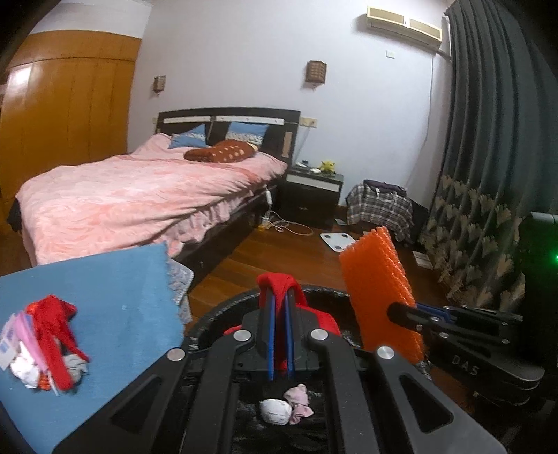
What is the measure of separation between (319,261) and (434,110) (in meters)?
1.904

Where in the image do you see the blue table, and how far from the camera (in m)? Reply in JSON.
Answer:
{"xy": [115, 290], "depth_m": 0.303}

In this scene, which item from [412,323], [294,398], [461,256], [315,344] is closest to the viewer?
[315,344]

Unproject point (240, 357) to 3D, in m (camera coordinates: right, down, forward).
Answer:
(-0.014, 0.044, 0.069)

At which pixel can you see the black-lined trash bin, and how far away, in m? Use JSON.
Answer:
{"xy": [223, 314], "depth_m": 0.300}

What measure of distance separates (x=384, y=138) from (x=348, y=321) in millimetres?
1973

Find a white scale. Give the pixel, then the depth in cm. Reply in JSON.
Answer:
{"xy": [338, 241], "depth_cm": 169.1}

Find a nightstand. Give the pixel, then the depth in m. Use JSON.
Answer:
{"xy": [314, 192], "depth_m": 1.766}

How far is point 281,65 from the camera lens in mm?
1681

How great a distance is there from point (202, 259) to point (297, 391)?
86.6 cm

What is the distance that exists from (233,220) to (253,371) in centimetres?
124.1

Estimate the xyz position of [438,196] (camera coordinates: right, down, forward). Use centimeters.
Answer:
(138.7, -35.7, 146.1)

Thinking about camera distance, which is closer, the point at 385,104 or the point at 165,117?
the point at 385,104

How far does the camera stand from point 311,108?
180.8 centimetres

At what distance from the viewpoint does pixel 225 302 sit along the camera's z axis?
0.318 meters

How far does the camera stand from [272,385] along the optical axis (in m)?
0.328

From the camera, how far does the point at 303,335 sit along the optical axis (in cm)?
7.9

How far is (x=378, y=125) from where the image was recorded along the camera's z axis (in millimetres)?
1693

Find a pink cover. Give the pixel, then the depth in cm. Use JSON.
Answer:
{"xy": [122, 199], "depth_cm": 63.8}

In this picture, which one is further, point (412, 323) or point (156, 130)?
point (156, 130)

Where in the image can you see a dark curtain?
(488, 157)

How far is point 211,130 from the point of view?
6.843 ft

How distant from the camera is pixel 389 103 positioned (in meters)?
1.569
